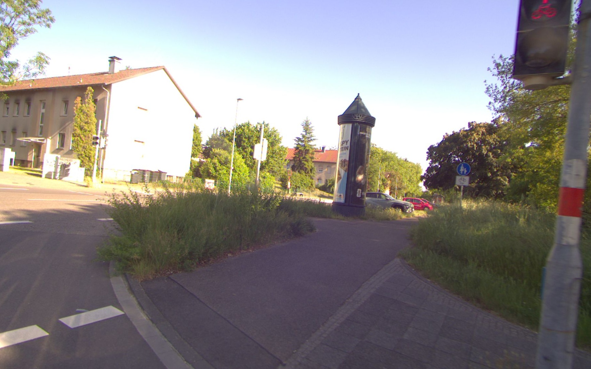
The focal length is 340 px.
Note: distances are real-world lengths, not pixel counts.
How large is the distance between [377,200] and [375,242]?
16.3 m

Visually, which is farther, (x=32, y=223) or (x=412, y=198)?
(x=412, y=198)

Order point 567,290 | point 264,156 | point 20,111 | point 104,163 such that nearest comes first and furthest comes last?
point 567,290 < point 264,156 < point 104,163 < point 20,111

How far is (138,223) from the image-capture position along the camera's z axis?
564 centimetres

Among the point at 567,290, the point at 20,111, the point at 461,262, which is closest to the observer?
the point at 567,290

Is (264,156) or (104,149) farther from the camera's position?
(104,149)

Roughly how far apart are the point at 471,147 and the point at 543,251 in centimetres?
3875

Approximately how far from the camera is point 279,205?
804cm

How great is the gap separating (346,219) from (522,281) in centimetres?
873

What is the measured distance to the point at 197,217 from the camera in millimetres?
6191

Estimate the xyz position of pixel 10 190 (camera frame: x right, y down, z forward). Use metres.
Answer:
(-11.05, 0.22, 12.99)

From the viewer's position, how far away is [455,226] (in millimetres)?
8362

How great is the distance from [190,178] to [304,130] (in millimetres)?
24838

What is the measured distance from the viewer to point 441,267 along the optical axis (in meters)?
5.63

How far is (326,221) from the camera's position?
12.4 meters

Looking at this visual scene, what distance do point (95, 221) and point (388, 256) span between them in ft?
23.7

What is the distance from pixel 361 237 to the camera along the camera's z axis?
8549 millimetres

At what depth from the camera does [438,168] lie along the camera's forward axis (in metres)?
44.2

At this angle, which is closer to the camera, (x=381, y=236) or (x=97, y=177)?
(x=381, y=236)

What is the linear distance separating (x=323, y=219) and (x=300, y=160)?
42120mm

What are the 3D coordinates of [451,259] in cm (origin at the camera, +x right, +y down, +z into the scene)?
(300, 139, 648)

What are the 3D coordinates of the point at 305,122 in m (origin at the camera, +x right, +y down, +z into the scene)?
(1.58, -9.76, 54.65)

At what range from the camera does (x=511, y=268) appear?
5704 mm
